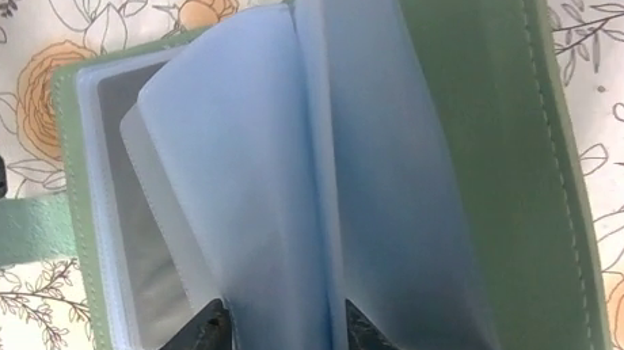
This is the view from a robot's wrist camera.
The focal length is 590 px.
> lateral offset of the wallet seen at (319, 153) from the gripper fingers in meters? No need to be exact.
0.01 m to the right
